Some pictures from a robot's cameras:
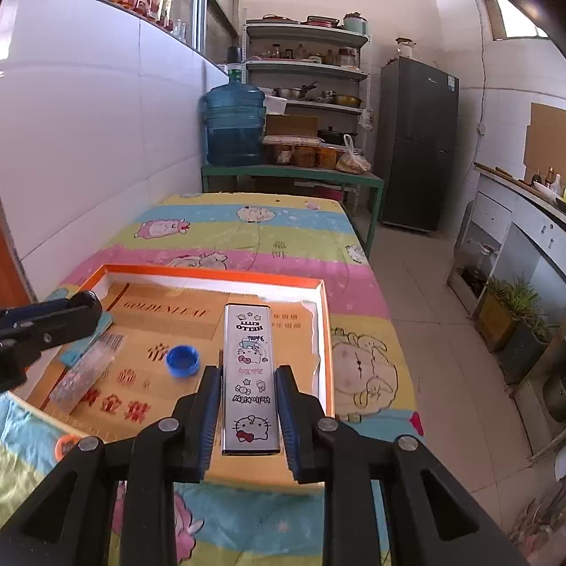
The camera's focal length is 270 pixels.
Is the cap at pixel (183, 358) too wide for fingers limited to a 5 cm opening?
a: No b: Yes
a
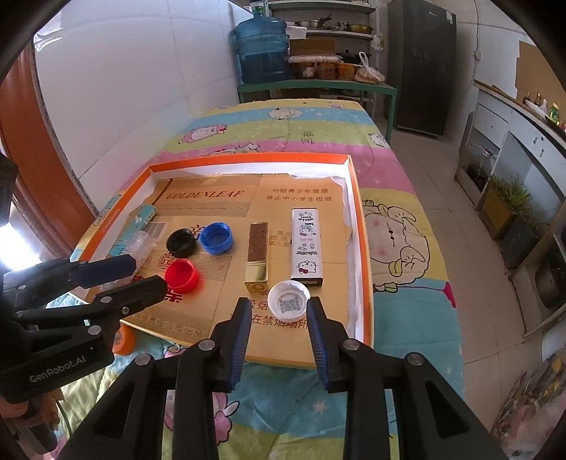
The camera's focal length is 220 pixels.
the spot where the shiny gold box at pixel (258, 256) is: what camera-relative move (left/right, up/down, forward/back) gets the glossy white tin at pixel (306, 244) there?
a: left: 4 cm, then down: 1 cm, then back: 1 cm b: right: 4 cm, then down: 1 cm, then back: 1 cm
a
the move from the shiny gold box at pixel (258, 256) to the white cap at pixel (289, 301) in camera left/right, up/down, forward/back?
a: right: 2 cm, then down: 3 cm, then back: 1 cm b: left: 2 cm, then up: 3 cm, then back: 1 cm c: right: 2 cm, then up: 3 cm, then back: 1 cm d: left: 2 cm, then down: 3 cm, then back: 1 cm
a
